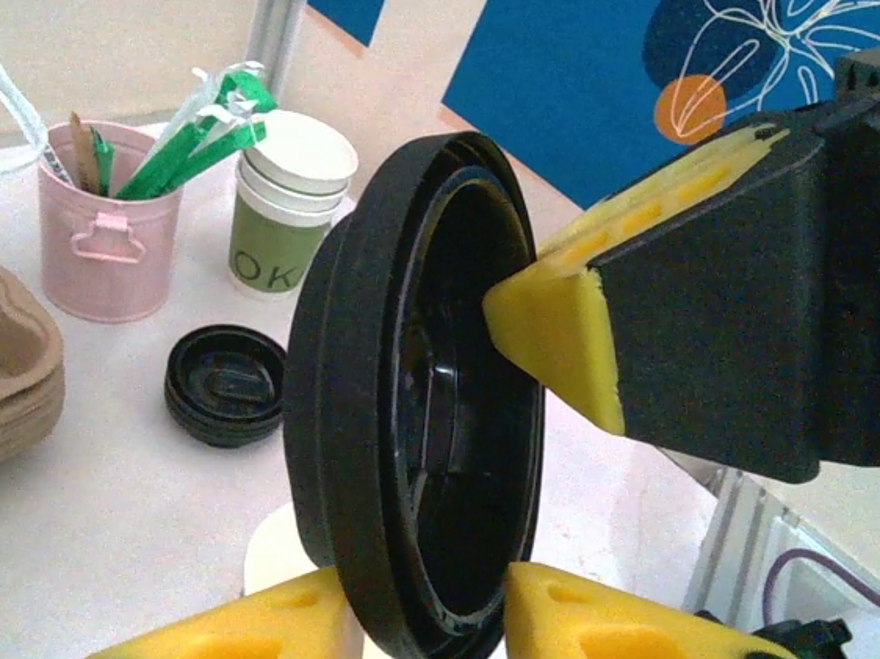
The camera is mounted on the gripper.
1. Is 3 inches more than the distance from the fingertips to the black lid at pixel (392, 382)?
yes
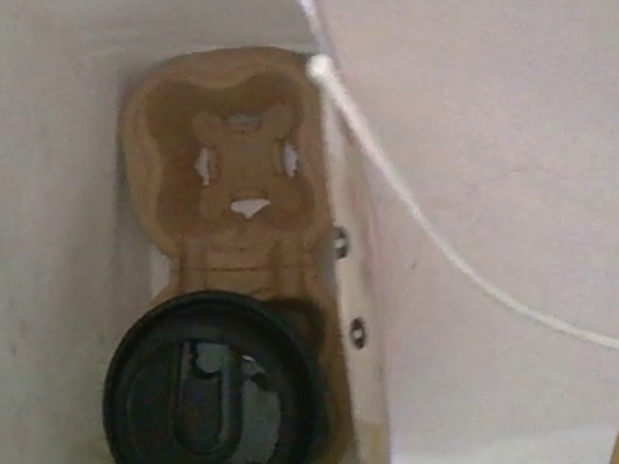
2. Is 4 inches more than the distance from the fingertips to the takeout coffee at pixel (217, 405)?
no
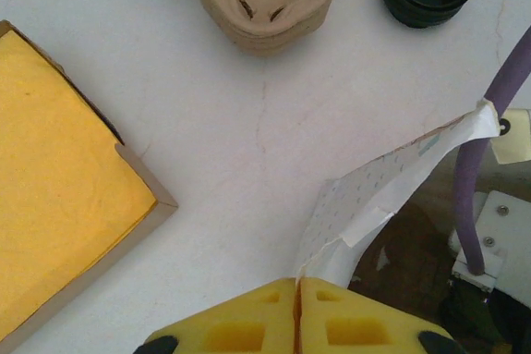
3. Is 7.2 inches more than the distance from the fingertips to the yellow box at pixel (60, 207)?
no
